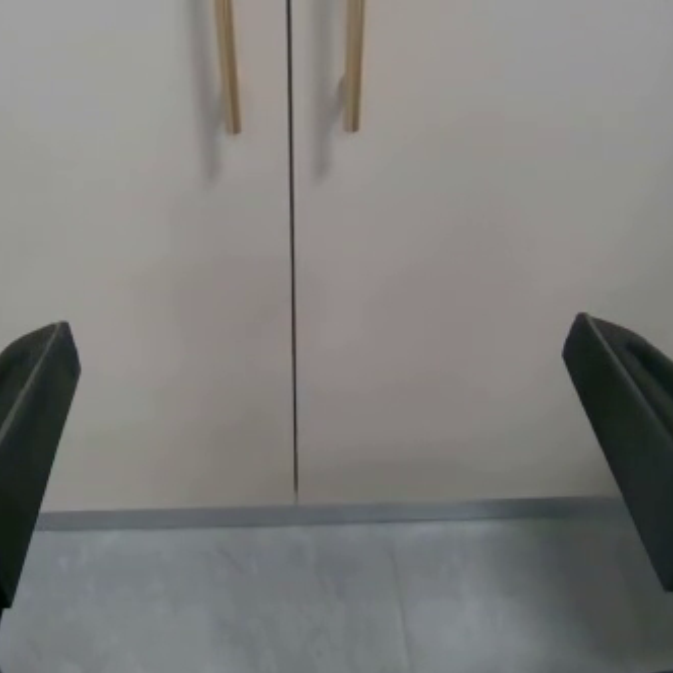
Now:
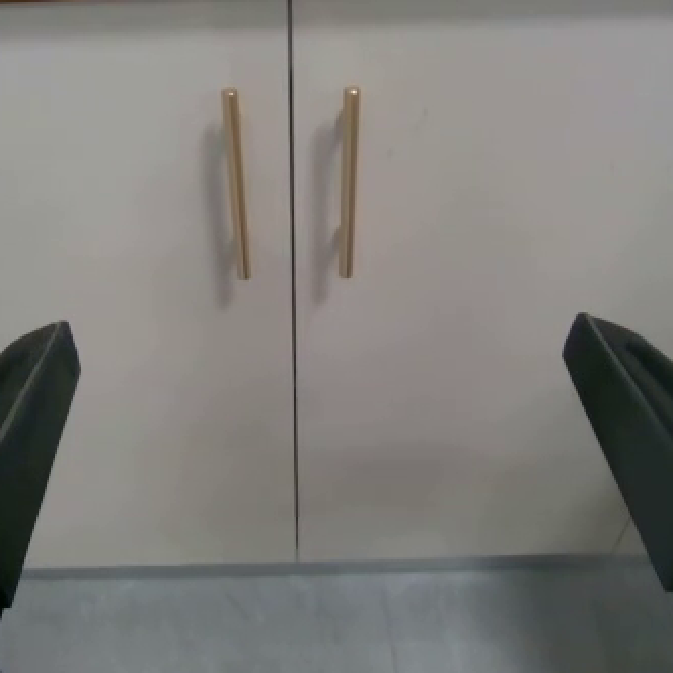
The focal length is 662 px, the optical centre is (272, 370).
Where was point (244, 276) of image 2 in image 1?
[233, 132]
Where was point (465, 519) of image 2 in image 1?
[481, 455]
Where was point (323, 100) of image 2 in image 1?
out of view
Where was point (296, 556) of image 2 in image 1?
[295, 500]
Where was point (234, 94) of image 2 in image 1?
out of view
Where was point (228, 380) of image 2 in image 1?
[217, 277]
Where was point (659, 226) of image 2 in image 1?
out of view
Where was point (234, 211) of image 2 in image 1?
[220, 47]
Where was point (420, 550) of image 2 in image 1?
[431, 492]
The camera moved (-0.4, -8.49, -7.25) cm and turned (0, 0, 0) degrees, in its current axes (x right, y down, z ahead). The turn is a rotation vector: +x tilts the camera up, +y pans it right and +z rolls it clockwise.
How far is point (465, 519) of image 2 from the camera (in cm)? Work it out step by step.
Match in image 1: (481, 455)
Lens distortion: small
With the camera's turn undone = (481, 455) rotated by (0, 0, 0) degrees = (481, 455)
Shift in y = 455 - 519 = -64 px
Pixels from centre = 455 - 370 = 85 px
Depth = (focal length * move down - pixels from centre * move ahead) / shift = (662 * (-8.49) - 85 * (-7.25)) / (-64) = (-5620.38 - (-616.25)) / (-64) = -5004.13 / (-64) = 78.2 cm
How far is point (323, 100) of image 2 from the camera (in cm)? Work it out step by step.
Match in image 1: out of view, so can't triangulate
Estimated depth ~ 43.6 cm
